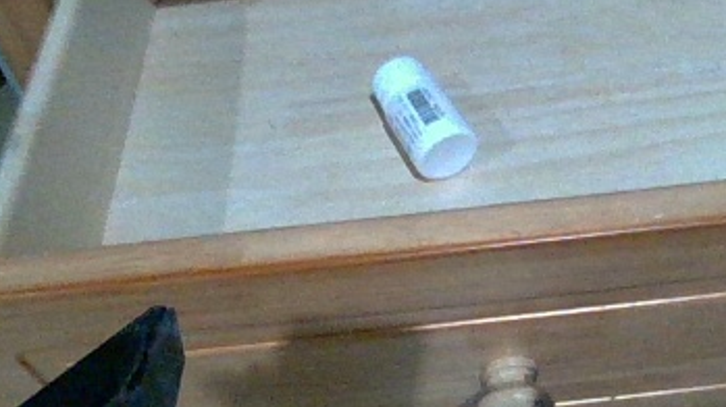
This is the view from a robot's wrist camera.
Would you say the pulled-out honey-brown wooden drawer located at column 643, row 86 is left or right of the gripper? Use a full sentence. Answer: For alignment with the pulled-out honey-brown wooden drawer located at column 643, row 86, the direction of travel is right.
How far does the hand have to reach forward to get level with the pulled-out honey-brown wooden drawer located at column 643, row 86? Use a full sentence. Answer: The axial distance from the jaws to the pulled-out honey-brown wooden drawer located at column 643, row 86 is 306 mm.
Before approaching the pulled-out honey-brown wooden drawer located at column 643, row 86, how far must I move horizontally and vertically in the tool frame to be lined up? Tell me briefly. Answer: Go 97 mm right and 103 mm down.
